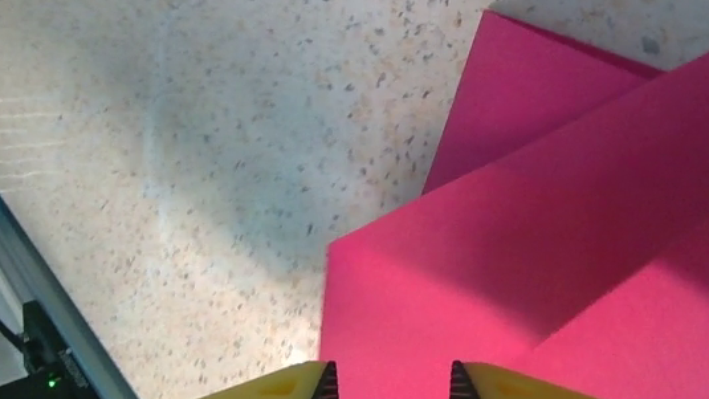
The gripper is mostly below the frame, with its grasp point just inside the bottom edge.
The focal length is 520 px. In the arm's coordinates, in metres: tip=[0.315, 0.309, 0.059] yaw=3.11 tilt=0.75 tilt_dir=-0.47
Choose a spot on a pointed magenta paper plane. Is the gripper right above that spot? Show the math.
Pointed magenta paper plane: pixel (594, 188)
Spot straight below the gripper: (505, 315)
Error right in the picture ≈ 0.018 m
Error up in the picture ≈ 0.033 m
Picture right, in the arm's axes = (cos(yaw), sin(yaw)) = (cos(3.11), sin(3.11)) = (-1.000, 0.032)
Picture up, in the arm's axes = (-sin(yaw), cos(yaw)) = (-0.032, -1.000)
Move = error right × picture right + error up × picture up = 0.018 × (-1.000, 0.032) + 0.033 × (-0.032, -1.000) = (-0.019, -0.032) m
Target = tip + move = (0.315, 0.309) + (-0.019, -0.032) = (0.296, 0.277) m
Length of the move = √((-0.019)² + (-0.032)²) = 0.037 m
Lined up (within 0.02 m)? 0.037 ≥ 0.02, so no
